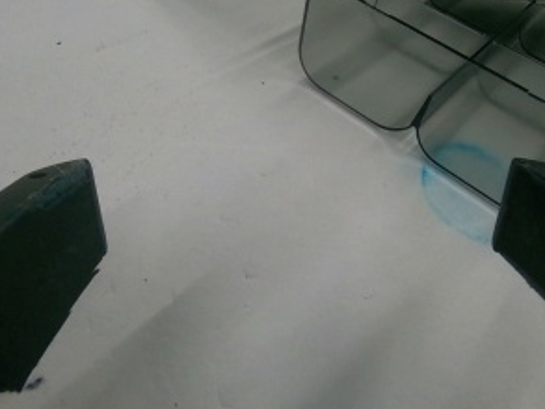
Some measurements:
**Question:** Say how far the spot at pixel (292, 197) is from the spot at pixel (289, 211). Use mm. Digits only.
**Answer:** 6

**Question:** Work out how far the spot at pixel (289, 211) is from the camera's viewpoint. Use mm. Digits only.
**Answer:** 140

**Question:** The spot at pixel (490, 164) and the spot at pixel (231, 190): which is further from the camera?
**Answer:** spot at pixel (490, 164)

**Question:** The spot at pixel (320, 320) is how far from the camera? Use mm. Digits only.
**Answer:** 119

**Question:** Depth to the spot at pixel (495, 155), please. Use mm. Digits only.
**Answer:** 170

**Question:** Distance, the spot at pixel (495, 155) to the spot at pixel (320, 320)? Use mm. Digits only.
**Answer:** 110

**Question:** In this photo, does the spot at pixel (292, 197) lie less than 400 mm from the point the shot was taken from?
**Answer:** Yep

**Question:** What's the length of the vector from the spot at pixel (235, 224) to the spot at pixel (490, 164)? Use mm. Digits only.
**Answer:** 111

